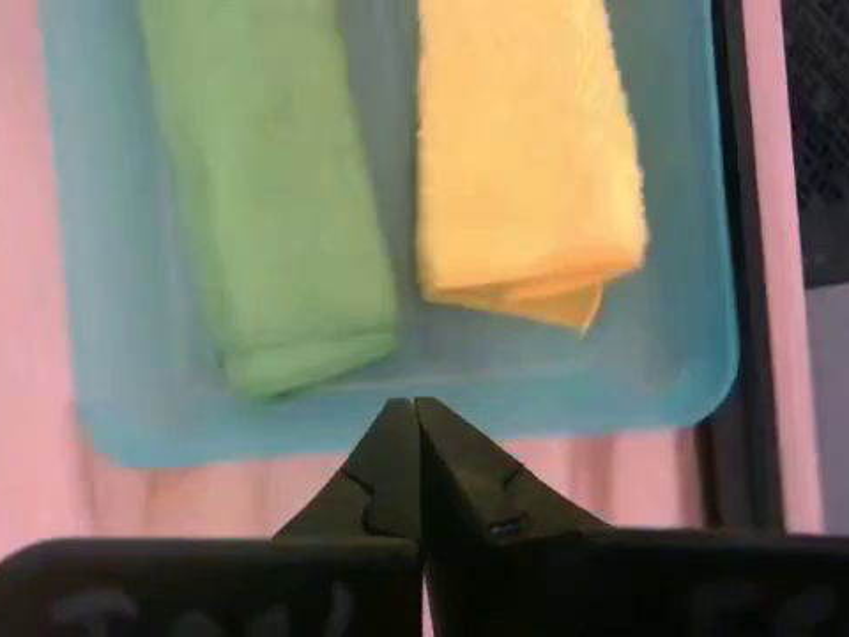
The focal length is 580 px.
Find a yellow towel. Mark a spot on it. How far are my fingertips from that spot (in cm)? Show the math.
Where the fingertips would meet: at (405, 419), depth ≈ 10.9 cm
Yellow towel: at (531, 179), depth ≈ 17.8 cm
Ahead = object depth - fingertip depth = 17.8 - 10.9 = 6.9 cm
Right of the fingertips ≈ 4.6 cm
Down from the fingertips ≈ -6.2 cm
Total distance = sqrt(ahead^2 + right^2 + down^2) = sqrt(6.9^2 + 4.6^2 + (-6.2)^2) = 10.4 cm
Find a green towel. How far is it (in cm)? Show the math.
Position in the image: (255, 107)
Edge pixels: (180, 203), (366, 164)
Size in the image = sqrt((366 - 180)^2 + (203 - 164)^2) = 190 px
Actual size ≈ 6.6 cm
Distance from the camera = focal length * actual size / size in the image = 580 * 6.6 / 190 = 20.1 cm
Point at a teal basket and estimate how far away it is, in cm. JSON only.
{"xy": [535, 381], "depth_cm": 22.4}
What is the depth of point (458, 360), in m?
0.23
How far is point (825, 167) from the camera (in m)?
0.44
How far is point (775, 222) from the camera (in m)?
0.21
